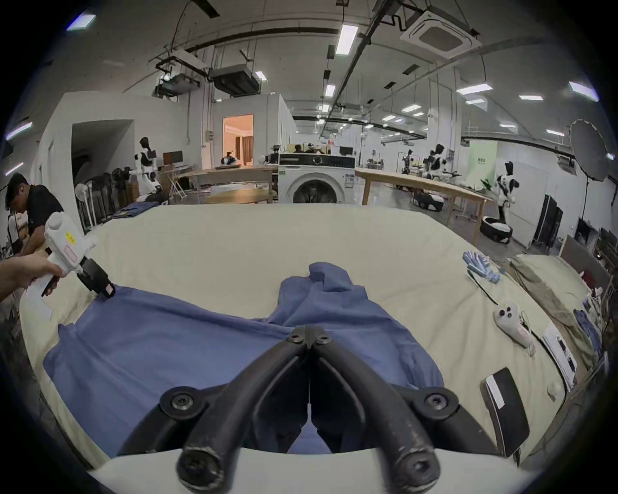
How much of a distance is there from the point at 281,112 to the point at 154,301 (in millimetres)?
6927

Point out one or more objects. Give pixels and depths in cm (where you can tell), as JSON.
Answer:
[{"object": "bunched sleeve", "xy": [327, 283], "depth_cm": 33.2}, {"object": "white controller", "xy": [512, 322]}, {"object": "shirt", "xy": [173, 341], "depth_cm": 20.2}, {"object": "person", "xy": [35, 208]}]

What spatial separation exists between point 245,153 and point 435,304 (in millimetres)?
7052

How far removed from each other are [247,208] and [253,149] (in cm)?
569.9

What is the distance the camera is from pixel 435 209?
3437 millimetres

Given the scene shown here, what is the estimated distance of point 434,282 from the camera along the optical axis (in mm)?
367

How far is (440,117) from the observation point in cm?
397.2

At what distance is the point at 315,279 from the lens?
34.8 centimetres

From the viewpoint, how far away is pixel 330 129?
6695mm

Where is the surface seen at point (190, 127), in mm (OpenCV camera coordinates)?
(-3782, -3825, 4194)

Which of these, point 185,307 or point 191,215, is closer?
point 185,307

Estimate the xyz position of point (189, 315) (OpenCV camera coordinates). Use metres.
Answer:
(-0.197, 0.113, 0.247)

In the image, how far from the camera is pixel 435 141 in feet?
14.670

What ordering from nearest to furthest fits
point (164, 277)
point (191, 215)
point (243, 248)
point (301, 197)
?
point (164, 277), point (243, 248), point (191, 215), point (301, 197)

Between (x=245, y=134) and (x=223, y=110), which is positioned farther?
(x=245, y=134)

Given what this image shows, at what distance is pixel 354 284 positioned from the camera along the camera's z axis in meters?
0.363

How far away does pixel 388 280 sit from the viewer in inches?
14.77

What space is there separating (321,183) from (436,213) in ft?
11.178
